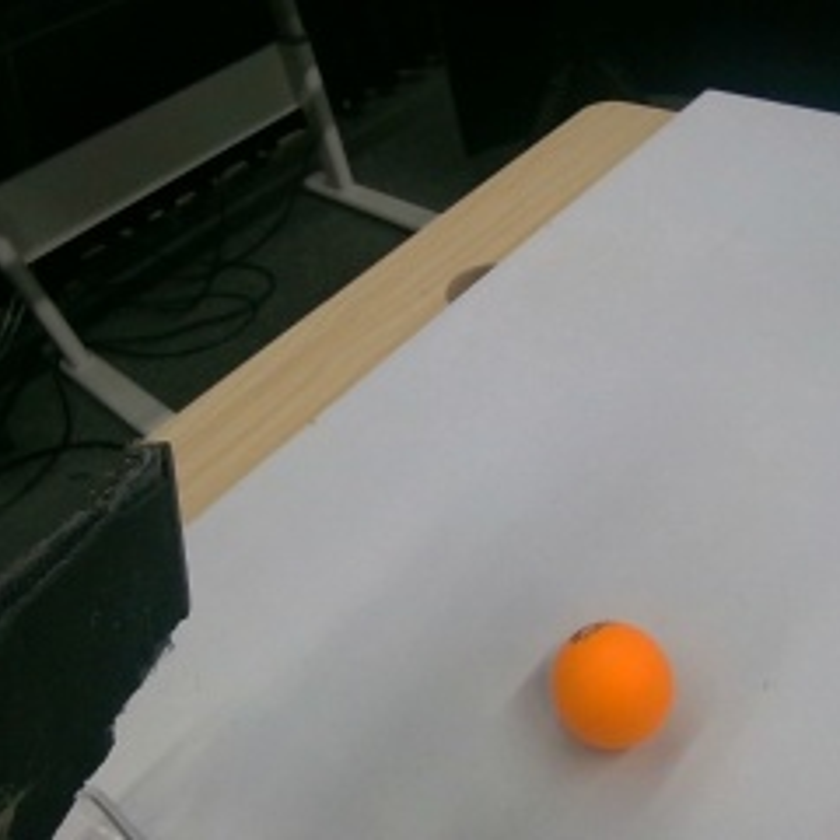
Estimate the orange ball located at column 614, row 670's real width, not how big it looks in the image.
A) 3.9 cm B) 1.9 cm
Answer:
A
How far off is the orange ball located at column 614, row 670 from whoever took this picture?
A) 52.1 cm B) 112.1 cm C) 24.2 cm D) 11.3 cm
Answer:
C
